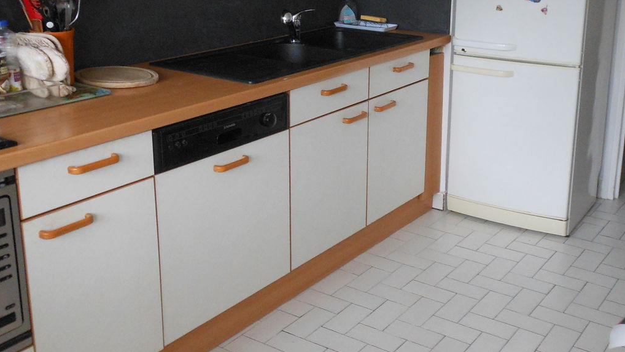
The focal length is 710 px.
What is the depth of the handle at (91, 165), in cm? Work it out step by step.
Edges: (68, 172), (120, 156)
Physical size ≈ 14.5 cm
Size in the image = √((120 - 68)² + (172 - 156)²) = 54 px
Distance from the camera = focal length · physical size / size in the image = 710 · 14.5 / 54 = 190.6 cm
